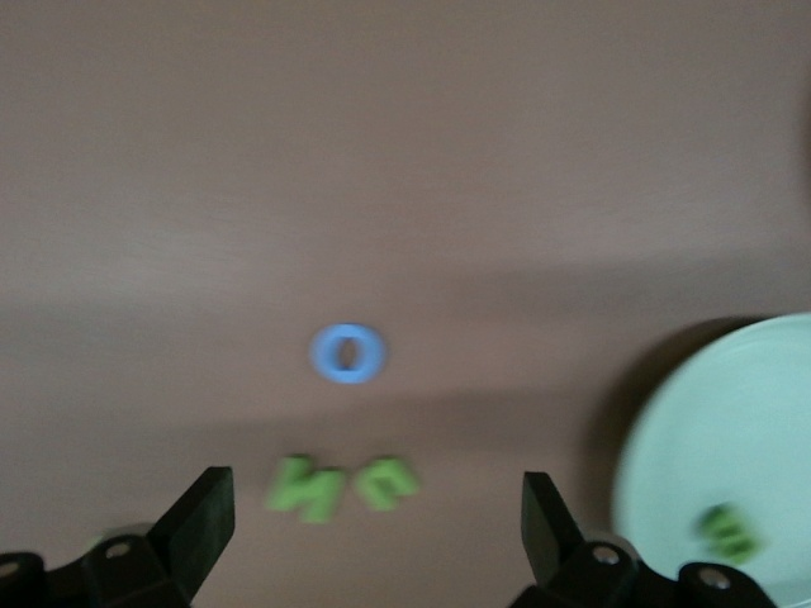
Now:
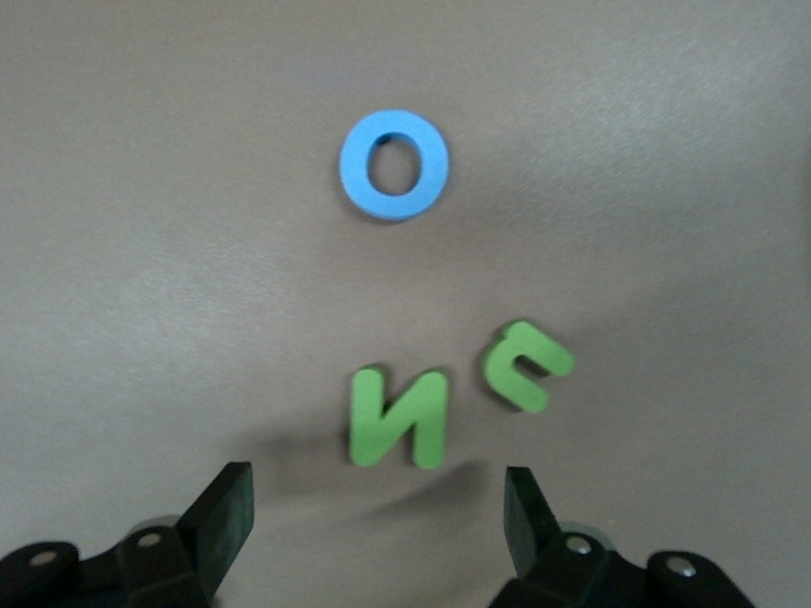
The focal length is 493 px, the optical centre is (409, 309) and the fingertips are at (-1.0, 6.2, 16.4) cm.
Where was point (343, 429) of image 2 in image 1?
[275, 484]
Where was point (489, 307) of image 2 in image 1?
[379, 443]
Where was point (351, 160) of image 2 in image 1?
[319, 343]
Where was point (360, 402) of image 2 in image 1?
[289, 473]
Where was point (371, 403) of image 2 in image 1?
[296, 475]
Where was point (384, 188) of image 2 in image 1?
[336, 364]
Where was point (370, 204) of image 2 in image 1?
[323, 370]
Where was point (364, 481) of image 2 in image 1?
[279, 520]
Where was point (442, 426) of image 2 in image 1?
[335, 502]
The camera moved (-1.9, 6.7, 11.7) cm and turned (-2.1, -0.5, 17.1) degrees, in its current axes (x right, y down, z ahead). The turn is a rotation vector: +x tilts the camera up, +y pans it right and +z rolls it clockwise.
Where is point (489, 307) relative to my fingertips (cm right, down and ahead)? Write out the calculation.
Same point in image 1: (379, 443)
Lens distortion: small
With the camera's turn undone = (379, 443) rotated by (2.1, 0.5, -17.1) degrees = (421, 426)
Parallax in y = 426 − 307 = 119 px
Pixels from centre = 426 − 309 = 117 px
Depth = (focal length × move down − pixels from centre × move ahead) ÷ parallax = (493 × 6.7 − 117 × 11.7) ÷ 119 = (3303.1 − 1368.9) ÷ 119 = 1934.2 ÷ 119 = 16.3 cm
Right of the camera = (x − centre x) × depth ÷ focal length = (489 − 409) × 16.3 ÷ 493 = 2.6 cm
Down from the camera = (y − centre y) × depth ÷ focal length = (307 − 309) × 16.3 ÷ 493 = -0.1 cm
Offset = (right, down, depth) − fingertips = (2.6, -0.1, 16.3) − (-1.0, 6.2, 16.4) = (3.6, -6.3, -0.1) cm
Between the fingers? no
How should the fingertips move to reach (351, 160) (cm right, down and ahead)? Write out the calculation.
Same point in image 1: (319, 343)
Lens distortion: small
With the camera's turn undone = (319, 343) rotated by (2.1, 0.5, -17.1) degrees = (335, 349)
Parallax in y = 349 − 160 = 189 px
Pixels from centre = 349 − 309 = 40 px
Depth = (focal length × move down − pixels from centre × move ahead) ÷ parallax = (493 × 6.7 − 40 × 11.7) ÷ 189 = (3303.1 − 468) ÷ 189 = 2835.1 ÷ 189 = 15.0 cm
Right of the camera = (x − centre x) × depth ÷ focal length = (351 − 409) × 15.0 ÷ 493 = -1.8 cm
Down from the camera = (y − centre y) × depth ÷ focal length = (160 − 309) × 15.0 ÷ 493 = -4.5 cm
Offset = (right, down, depth) − fingertips = (-1.8, -4.5, 15.0) − (-1.0, 6.2, 16.4) = (-0.8, -10.7, -1.4) cm
Between the fingers? no
